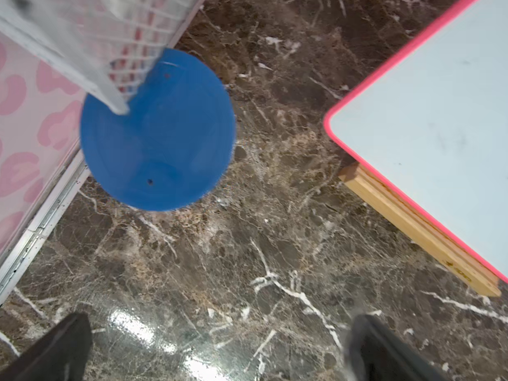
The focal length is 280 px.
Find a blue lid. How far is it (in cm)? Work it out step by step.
Pixel: (158, 152)
Edge pixels: (93, 176), (228, 96)
Span in the image = √((228 - 93)² + (176 - 96)²) = 157 px
Real span ≈ 6.4 cm
Depth = focal length · real span / span in the image = 280 · 6.4 / 157 = 11.4 cm
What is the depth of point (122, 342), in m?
0.31
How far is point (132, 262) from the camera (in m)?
0.31
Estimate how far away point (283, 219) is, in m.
0.33
